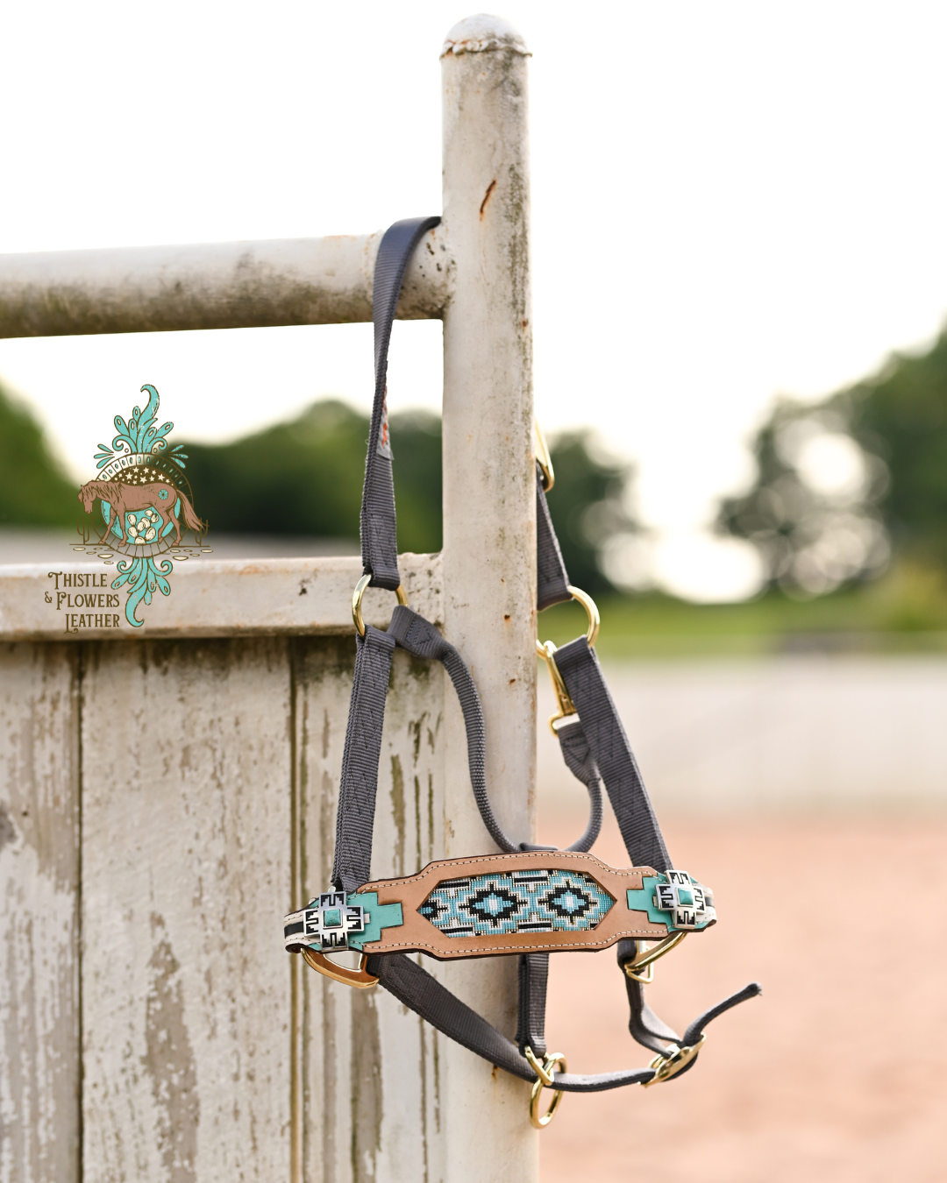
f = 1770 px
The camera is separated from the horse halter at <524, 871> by 120 centimeters.
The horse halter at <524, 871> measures 26 centimeters across.
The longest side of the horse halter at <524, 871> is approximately 60 centimeters.
